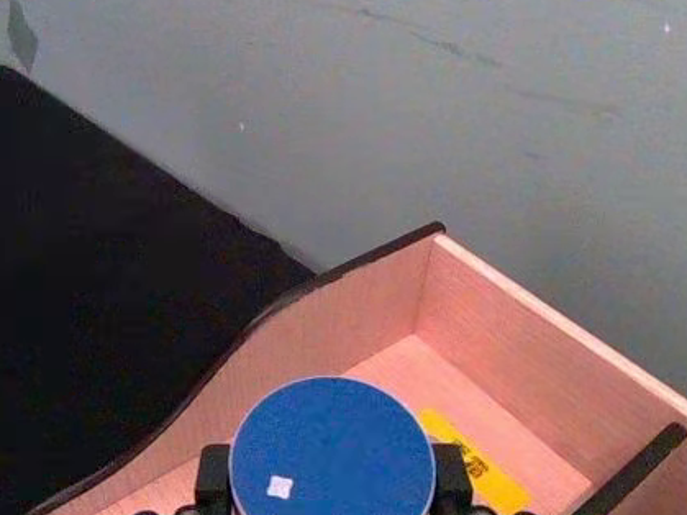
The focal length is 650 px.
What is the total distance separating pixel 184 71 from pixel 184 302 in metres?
0.170

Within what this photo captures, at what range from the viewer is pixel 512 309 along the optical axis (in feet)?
0.772

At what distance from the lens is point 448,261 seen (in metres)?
0.253

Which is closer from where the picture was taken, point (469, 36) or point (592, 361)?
point (592, 361)

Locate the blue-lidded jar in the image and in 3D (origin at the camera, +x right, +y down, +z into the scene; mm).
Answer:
(333,469), at (-2, 47, 143)

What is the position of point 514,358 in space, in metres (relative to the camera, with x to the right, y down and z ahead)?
(0.063, 0.038, 0.244)

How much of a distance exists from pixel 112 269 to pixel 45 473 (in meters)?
0.158

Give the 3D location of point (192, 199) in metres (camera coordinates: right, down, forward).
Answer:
(-0.119, -0.046, 0.503)

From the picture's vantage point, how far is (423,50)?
311mm

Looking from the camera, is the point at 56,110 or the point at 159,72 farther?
the point at 56,110

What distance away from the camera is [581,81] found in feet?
0.871

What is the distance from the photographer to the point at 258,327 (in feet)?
0.705

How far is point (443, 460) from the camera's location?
0.152 metres

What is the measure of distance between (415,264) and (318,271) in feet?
0.643

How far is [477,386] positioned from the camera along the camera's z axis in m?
0.266

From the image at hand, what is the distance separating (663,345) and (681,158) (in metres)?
0.088

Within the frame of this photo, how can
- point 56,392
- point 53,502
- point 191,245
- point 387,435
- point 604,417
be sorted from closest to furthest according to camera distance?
point 387,435, point 53,502, point 604,417, point 56,392, point 191,245

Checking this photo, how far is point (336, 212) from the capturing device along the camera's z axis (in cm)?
41.0
